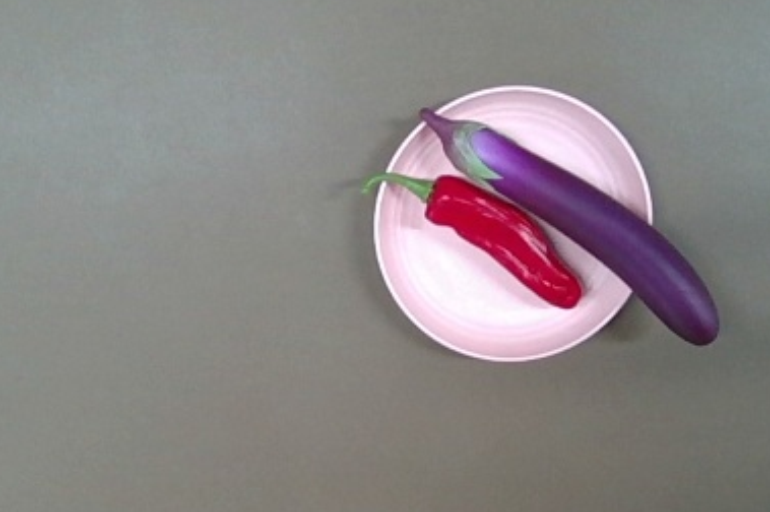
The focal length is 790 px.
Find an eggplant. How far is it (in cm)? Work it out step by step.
Pixel: (486, 155)
Edge pixels: (448, 118), (718, 321)
Apparent size = sqrt((718 - 448)**2 + (321 - 118)**2) = 338 px
True size ~ 22.7 cm
Distance = focal length * true size / apparent size = 790 * 22.7 / 338 = 53.1 cm
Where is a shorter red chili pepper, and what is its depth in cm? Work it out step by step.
Pixel: (486, 220)
Edge pixels: (402, 175), (580, 284)
Apparent size = sqrt((580 - 402)**2 + (284 - 175)**2) = 209 px
True size ~ 15.1 cm
Distance = focal length * true size / apparent size = 790 * 15.1 / 209 = 57.1 cm
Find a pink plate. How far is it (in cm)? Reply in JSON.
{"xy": [445, 283], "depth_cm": 59.4}
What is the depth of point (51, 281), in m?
0.620
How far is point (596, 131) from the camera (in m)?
0.556
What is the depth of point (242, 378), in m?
0.626
